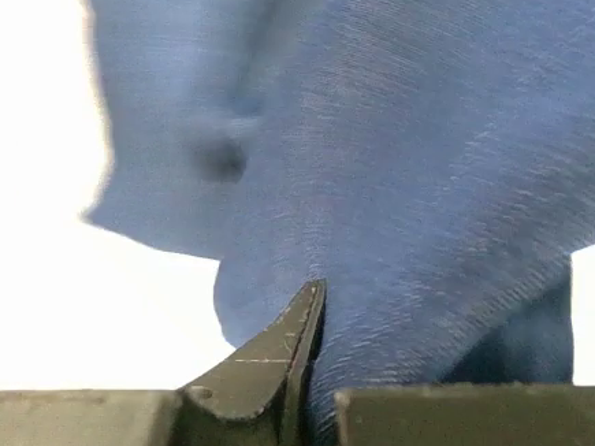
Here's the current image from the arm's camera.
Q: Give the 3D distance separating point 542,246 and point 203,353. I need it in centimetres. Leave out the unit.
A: 28.1
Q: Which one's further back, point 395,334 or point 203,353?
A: point 203,353
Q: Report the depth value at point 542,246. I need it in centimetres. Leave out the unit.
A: 9.8
